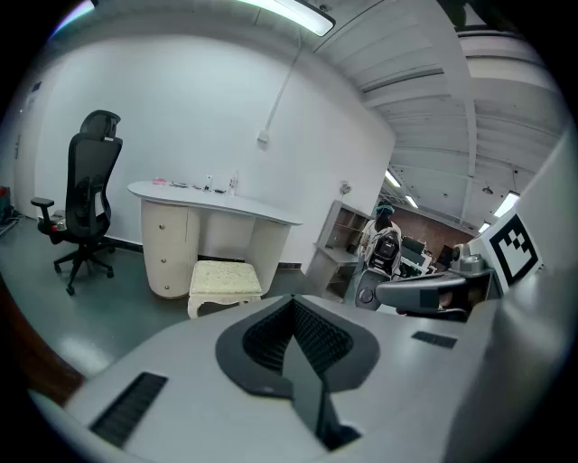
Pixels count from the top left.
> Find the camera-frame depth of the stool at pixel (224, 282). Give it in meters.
0.591
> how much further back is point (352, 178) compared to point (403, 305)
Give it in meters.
1.443
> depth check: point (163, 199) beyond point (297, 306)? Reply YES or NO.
YES
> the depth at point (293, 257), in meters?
1.628
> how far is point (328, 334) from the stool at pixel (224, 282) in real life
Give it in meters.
0.648
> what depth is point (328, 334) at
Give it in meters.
0.068
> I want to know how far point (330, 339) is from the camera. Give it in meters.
0.066
